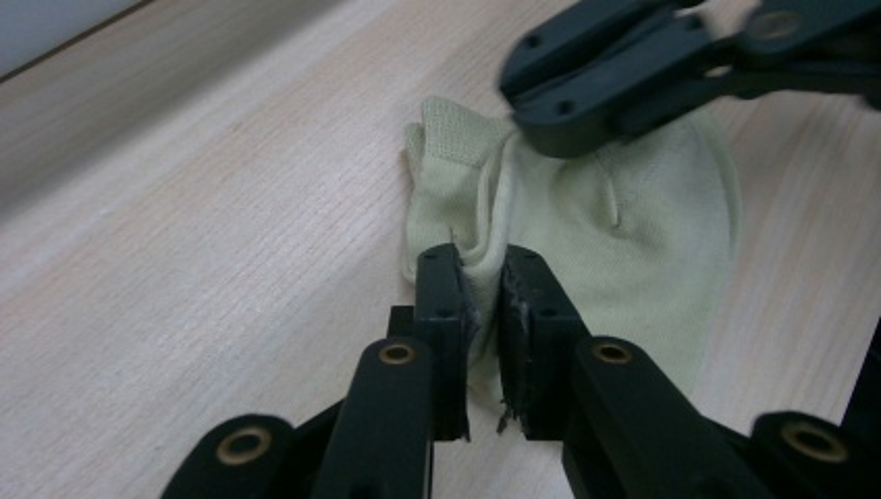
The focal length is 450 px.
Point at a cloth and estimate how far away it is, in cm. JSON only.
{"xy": [626, 213], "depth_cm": 13.0}
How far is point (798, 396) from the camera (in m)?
0.136
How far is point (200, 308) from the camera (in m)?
0.111
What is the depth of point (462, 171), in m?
0.120
